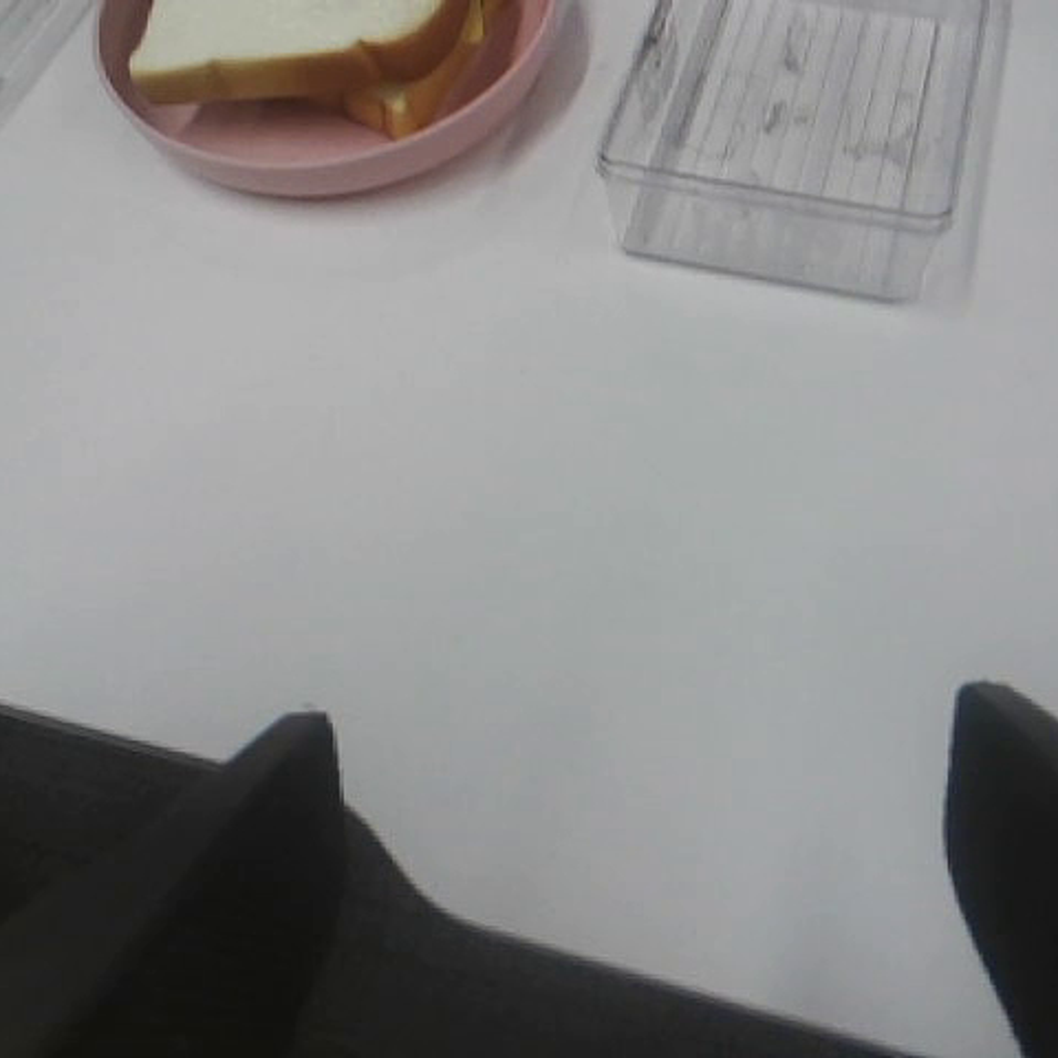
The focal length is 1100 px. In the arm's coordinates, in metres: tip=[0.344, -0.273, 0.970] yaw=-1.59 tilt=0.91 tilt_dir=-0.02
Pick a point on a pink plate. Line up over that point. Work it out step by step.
Pink plate: at (296, 148)
Going straight down, the gripper lands at: (601, 1013)
Offset right in the image: about -0.134 m
Offset up in the image: about 0.337 m
Image right, in the arm's axes = (cos(yaw), sin(yaw)) = (cos(-1.59), sin(-1.59)) = (-0.019, -1.000)
Image up, in the arm's axes = (-sin(yaw), cos(yaw)) = (1.000, -0.019)
Move = offset right * image right + offset up * image up = -0.134 * (-0.019, -1.000) + 0.337 * (1.000, -0.019) = (0.340, 0.128) m
Goal = tip + move = (0.344, -0.273) + (0.340, 0.128) = (0.684, -0.145) m
Length of the move = sqrt(0.340^2 + 0.128^2) = 0.363 m
Lined up before moving (within 0.02 m)? 0.363 >= 0.02, so no
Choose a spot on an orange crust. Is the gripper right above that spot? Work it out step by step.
Orange crust: at (408, 56)
Going straight down, the gripper lands at: (601, 1013)
Offset right in the image: about -0.080 m
Offset up in the image: about 0.345 m
Image right, in the arm's axes = (cos(yaw), sin(yaw)) = (cos(-1.59), sin(-1.59)) = (-0.019, -1.000)
Image up, in the arm's axes = (-sin(yaw), cos(yaw)) = (1.000, -0.019)
Move = offset right * image right + offset up * image up = -0.080 * (-0.019, -1.000) + 0.345 * (1.000, -0.019) = (0.347, 0.073) m
Goal = tip + move = (0.344, -0.273) + (0.347, 0.073) = (0.691, -0.200) m
Length of the move = sqrt(0.347^2 + 0.073^2) = 0.355 m
Lined up (within 0.02 m)? 0.355 >= 0.02, so no
